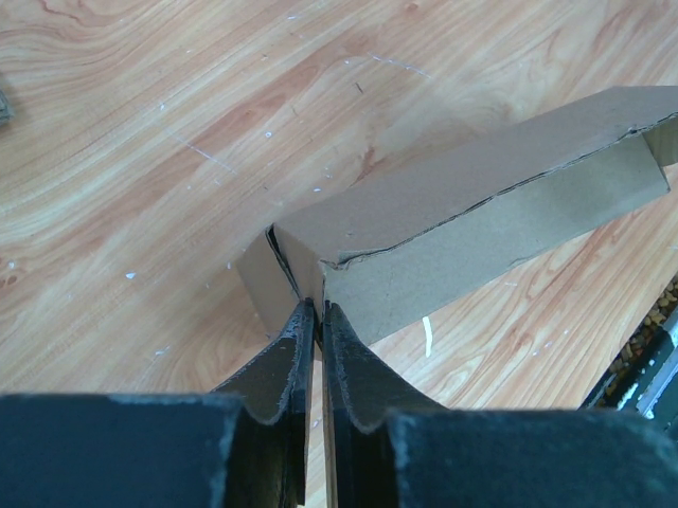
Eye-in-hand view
<question>How far from the camera would you say the point at [480, 25] is?</question>
<answer>approx. 31.0 cm</answer>
<question>For this image, determine the depth of the point at [195, 22].</question>
<answer>approx. 24.7 cm</answer>
<question>How far apart are the point at [588, 324] and the point at [467, 347] in real space, point to point?</question>
<answer>approx. 9.3 cm</answer>
<question>depth from camera for the point at [588, 324]</question>
<answer>approx. 30.3 cm</answer>
<question>Estimate, in the real 3D scene, the distance from the point at [480, 64] to the point at [617, 33].</question>
<answer>approx. 13.3 cm</answer>
<question>what is distance of the point at [617, 33] to the camera</question>
<answer>approx. 35.2 cm</answer>
<question>What is the distance between the camera and the point at [467, 347]?</question>
<answer>approx. 27.1 cm</answer>
<question>Along the viewing direction, how far away is the point at [480, 64]?</question>
<answer>approx. 30.5 cm</answer>
